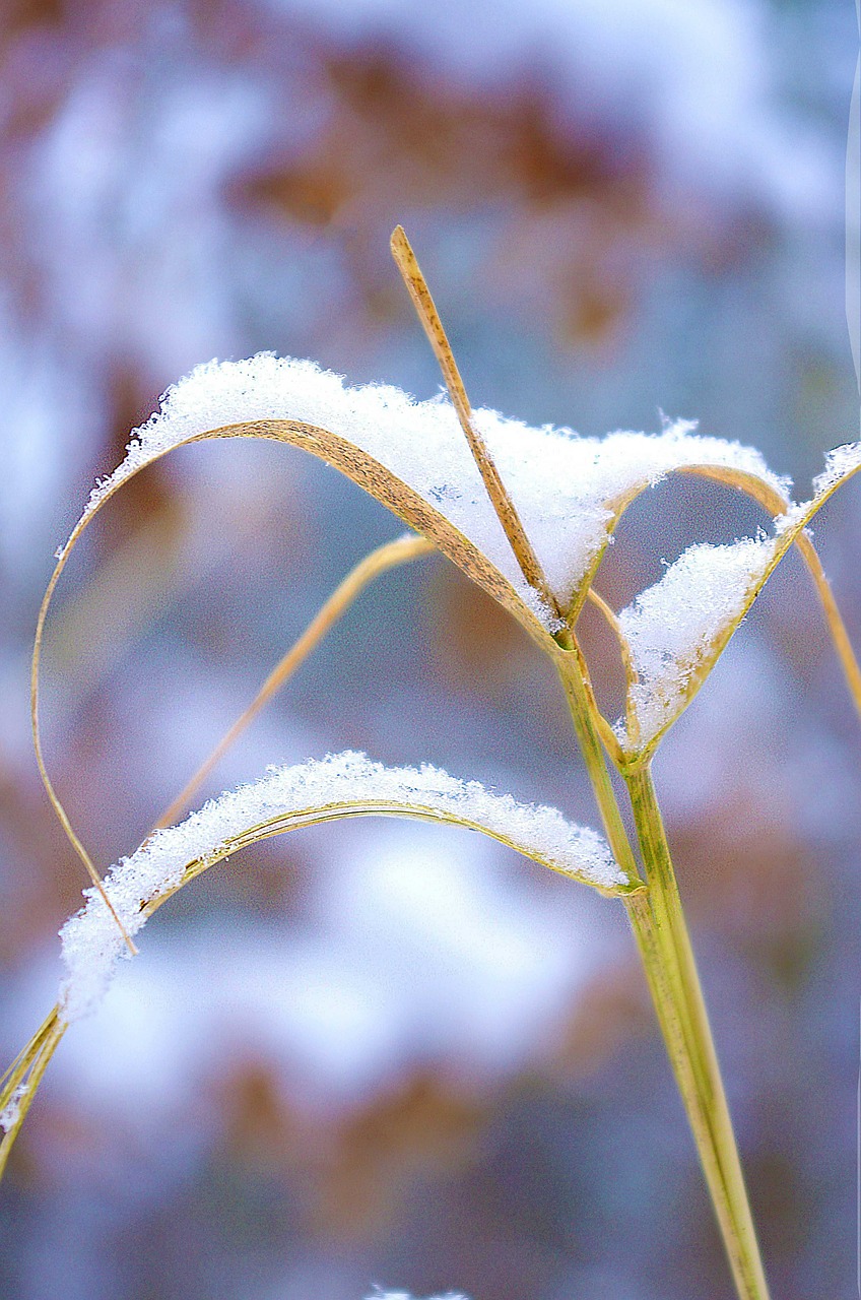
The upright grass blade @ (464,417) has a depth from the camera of 13 cm.
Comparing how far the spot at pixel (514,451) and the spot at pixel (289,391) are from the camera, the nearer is the spot at pixel (289,391).
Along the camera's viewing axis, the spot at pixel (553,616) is 15 cm out.
